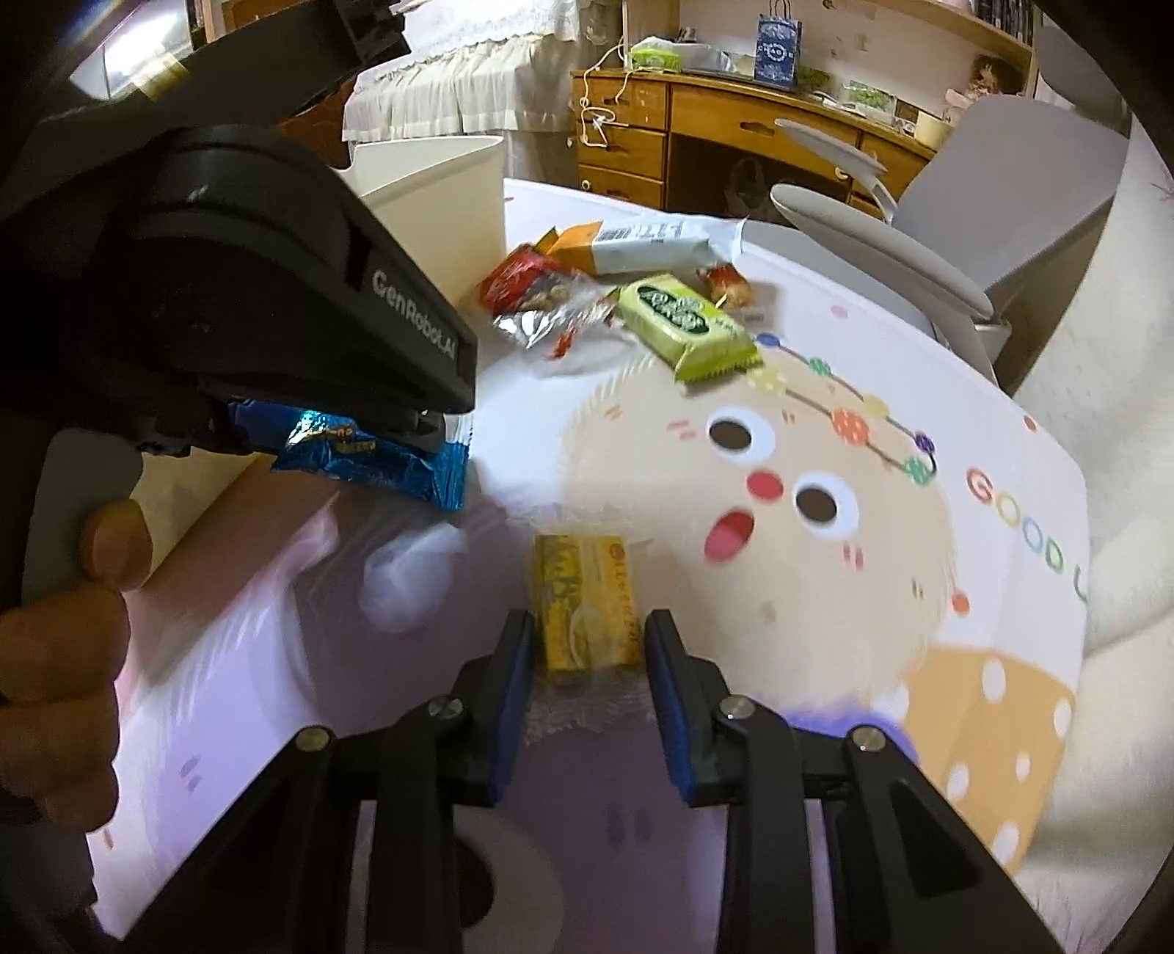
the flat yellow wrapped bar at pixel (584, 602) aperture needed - 3 centimeters
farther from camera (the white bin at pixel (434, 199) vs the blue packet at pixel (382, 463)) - the white bin
